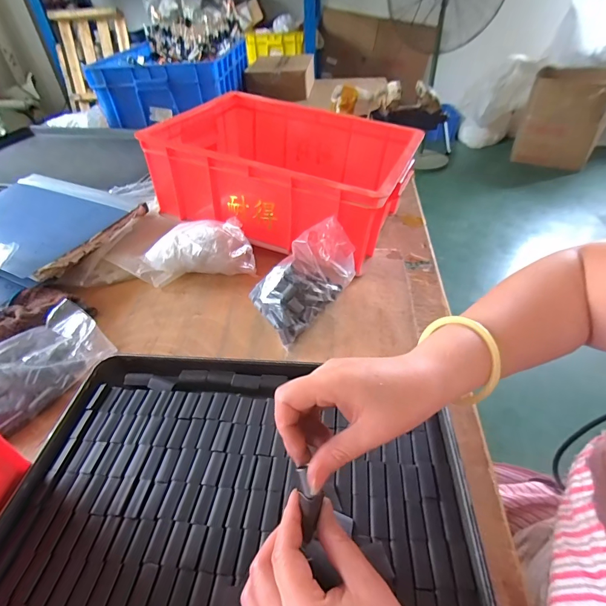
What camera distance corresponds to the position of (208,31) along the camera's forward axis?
140.6 centimetres

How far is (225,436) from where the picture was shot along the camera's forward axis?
36.7 cm

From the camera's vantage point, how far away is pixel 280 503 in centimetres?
31.9

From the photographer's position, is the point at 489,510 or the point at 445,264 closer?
the point at 489,510

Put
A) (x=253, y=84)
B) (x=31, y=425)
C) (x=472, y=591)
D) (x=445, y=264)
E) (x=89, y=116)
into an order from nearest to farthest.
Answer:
(x=472, y=591), (x=31, y=425), (x=89, y=116), (x=253, y=84), (x=445, y=264)

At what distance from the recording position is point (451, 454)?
34.5 centimetres

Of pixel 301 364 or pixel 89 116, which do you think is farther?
pixel 89 116

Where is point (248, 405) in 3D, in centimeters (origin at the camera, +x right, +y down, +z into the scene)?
(-5.8, 10.9, 39.4)

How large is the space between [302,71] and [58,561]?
62.67 inches

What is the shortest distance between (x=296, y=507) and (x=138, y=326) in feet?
1.16

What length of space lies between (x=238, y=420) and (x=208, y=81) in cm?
107.2

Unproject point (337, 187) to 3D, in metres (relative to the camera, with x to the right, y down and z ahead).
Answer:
(0.046, -0.152, 0.486)

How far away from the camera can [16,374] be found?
41.0 cm

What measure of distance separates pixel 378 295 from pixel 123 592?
0.43m

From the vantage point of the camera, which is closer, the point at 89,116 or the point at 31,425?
the point at 31,425

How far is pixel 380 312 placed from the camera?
0.52 meters

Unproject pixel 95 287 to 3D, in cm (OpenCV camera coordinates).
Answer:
(-31.6, -2.4, 56.3)

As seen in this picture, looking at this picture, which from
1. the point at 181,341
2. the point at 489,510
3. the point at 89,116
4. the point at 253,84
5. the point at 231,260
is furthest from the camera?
the point at 253,84

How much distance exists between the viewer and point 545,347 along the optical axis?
303mm

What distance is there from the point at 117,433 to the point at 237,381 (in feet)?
0.43

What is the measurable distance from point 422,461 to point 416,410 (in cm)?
12.1

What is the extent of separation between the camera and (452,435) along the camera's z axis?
1.161 feet

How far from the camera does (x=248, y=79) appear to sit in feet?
4.73
